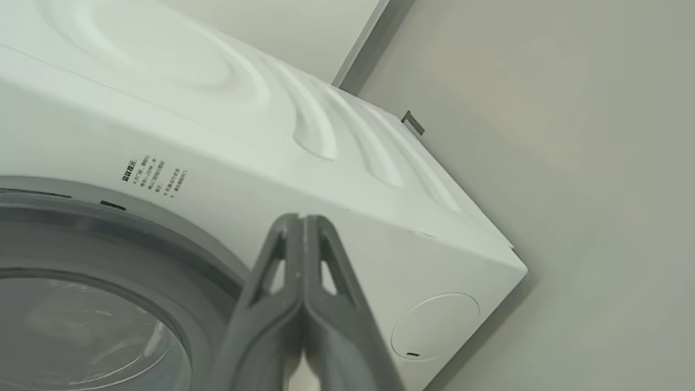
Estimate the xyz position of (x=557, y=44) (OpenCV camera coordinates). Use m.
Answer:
(0.266, -0.193, 0.676)

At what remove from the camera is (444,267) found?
0.495 meters

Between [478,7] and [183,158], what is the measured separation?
25.59 inches

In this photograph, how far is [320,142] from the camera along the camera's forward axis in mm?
478

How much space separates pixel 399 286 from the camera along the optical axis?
0.493 meters

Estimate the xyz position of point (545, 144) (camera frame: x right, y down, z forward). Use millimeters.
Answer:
(233, -60, 633)

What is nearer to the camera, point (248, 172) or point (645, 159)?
point (248, 172)

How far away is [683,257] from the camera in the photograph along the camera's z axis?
0.467 metres

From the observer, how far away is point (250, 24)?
891 mm

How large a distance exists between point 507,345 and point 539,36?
407 millimetres

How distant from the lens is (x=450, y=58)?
0.852 m

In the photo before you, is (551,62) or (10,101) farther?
(551,62)

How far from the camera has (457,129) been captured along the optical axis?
0.775 meters

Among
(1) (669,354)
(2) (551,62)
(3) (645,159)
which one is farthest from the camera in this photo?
(2) (551,62)

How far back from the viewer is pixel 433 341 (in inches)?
21.99

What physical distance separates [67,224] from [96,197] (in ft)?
0.118

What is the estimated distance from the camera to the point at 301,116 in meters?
0.511

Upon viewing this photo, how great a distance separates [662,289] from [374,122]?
1.137ft

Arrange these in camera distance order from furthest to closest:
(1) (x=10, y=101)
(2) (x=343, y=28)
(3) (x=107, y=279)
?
(2) (x=343, y=28) → (3) (x=107, y=279) → (1) (x=10, y=101)

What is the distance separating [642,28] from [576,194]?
198 mm

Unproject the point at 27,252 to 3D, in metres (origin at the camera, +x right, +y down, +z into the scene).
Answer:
(-0.226, 0.041, 0.336)

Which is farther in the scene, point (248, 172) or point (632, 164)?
point (632, 164)

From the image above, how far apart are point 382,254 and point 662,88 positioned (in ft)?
1.091
